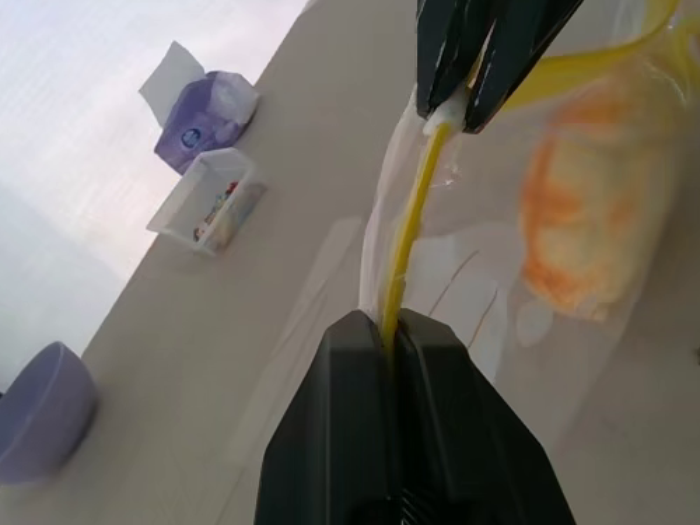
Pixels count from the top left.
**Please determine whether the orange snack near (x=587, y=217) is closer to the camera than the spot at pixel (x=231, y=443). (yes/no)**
Yes.

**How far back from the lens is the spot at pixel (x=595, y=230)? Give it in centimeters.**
18.9 cm.

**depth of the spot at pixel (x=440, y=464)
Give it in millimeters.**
61 mm.

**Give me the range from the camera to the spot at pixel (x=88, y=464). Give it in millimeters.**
420 mm.

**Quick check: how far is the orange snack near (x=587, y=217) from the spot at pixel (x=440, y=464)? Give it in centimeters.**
14.9 cm.

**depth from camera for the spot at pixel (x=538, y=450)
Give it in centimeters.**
6.6 cm.

